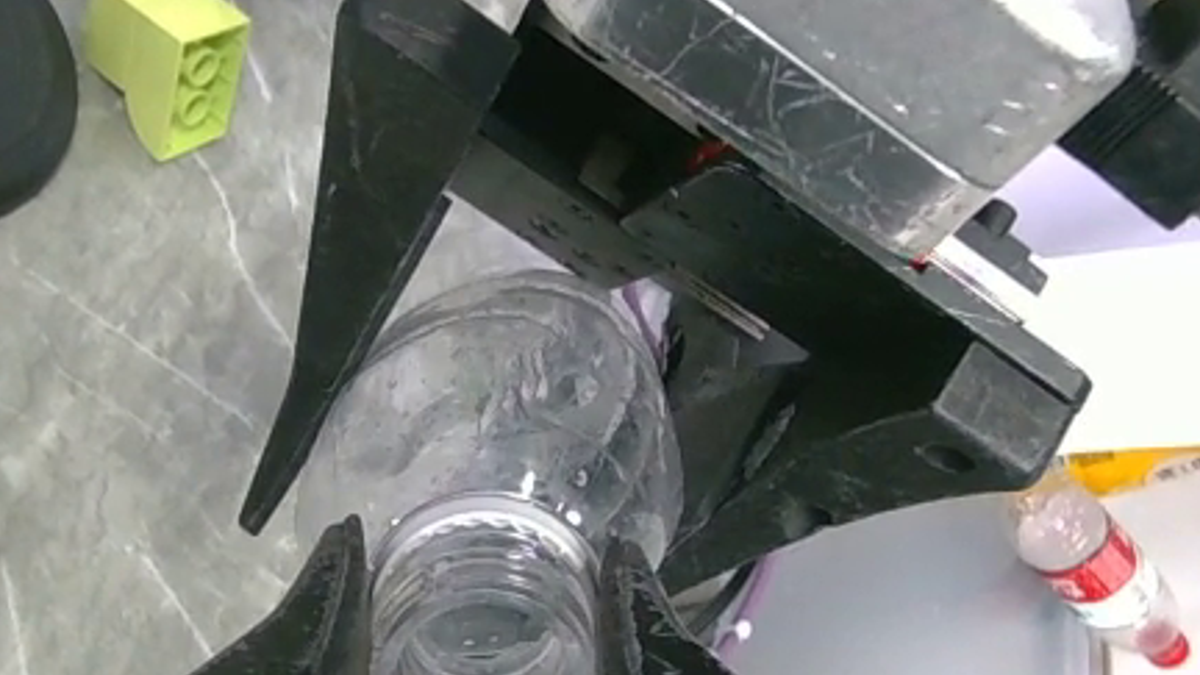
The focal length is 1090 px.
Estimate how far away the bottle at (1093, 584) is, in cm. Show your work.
Physical size ~ 6.2 cm
Edge pixels: (1070, 607), (1136, 544)
Size in the image = sqrt((1136 - 1070)**2 + (607 - 544)**2) = 91 px
Distance from the camera = focal length * physical size / size in the image = 1090 * 6.2 / 91 = 74.3 cm
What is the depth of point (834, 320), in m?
0.163
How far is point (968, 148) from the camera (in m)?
0.082
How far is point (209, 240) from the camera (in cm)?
37.2
